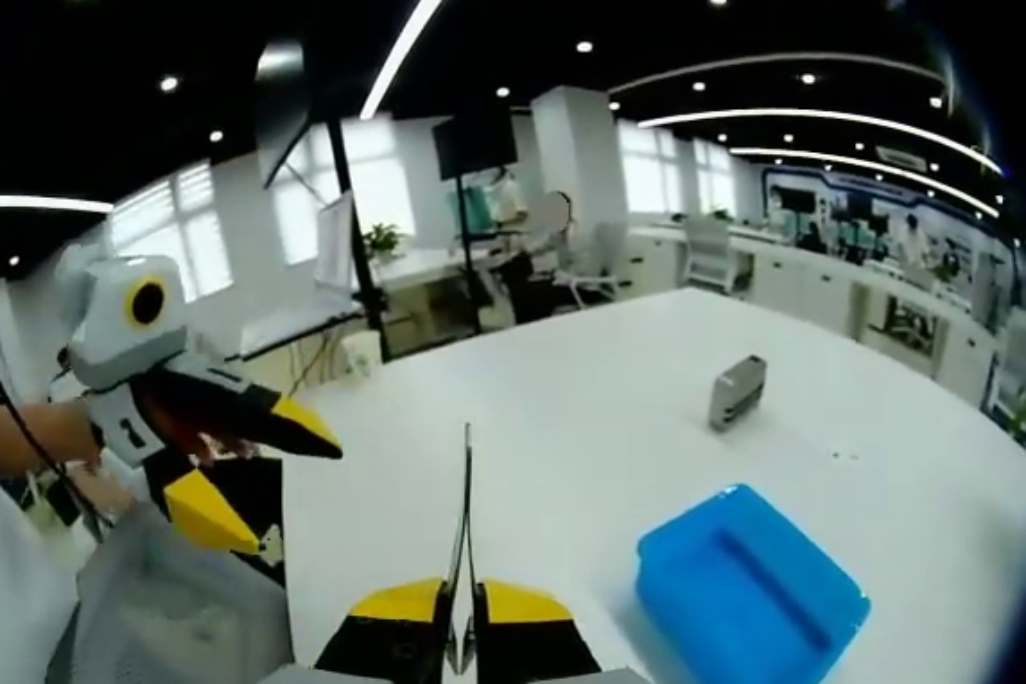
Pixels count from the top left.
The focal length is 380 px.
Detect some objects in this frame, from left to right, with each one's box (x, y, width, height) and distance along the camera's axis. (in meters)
white cup: [343, 330, 39, 49]; 0.662 m
green potted plant: [362, 223, 40, 39]; 2.943 m
black monitor: [432, 108, 85, 72]; 1.551 m
white office chair: [556, 223, 72, 86]; 2.132 m
white cabinet: [622, 237, 61, 61]; 2.833 m
white office chair: [683, 217, 56, 77]; 2.250 m

